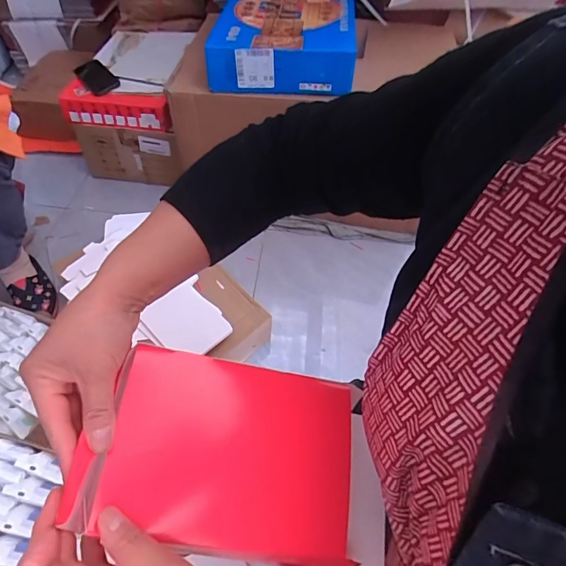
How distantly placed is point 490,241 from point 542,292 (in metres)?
0.034

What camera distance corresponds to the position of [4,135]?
27.70 inches

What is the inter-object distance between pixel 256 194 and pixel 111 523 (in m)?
0.257

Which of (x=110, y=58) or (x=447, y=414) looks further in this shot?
(x=110, y=58)

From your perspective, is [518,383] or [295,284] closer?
[518,383]

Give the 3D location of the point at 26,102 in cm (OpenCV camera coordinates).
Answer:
(-84.0, -59.1, 117.4)

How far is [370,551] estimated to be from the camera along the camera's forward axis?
35.1 cm

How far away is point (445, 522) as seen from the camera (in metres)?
0.207

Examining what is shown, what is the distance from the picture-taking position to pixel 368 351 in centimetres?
100.3

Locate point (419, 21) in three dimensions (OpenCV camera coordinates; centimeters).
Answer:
(37.3, -72.3, 106.6)

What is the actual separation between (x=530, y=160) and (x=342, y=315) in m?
0.851

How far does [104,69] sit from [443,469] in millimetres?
1270

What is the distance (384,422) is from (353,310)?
0.797 meters

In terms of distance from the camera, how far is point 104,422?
0.266 m

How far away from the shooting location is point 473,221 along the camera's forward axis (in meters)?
0.206

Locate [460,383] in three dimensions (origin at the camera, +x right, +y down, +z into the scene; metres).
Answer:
(0.086, 0.049, 0.204)

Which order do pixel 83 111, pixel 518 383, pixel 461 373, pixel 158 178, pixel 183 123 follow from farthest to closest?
pixel 158 178
pixel 83 111
pixel 183 123
pixel 461 373
pixel 518 383

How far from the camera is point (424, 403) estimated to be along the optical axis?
0.221 metres

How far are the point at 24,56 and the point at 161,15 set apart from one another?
0.689 metres

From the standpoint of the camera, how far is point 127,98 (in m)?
0.981

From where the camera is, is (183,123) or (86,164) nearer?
(183,123)

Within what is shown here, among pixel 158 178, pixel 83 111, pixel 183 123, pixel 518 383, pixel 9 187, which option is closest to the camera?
pixel 518 383

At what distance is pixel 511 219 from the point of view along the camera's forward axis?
0.632 ft
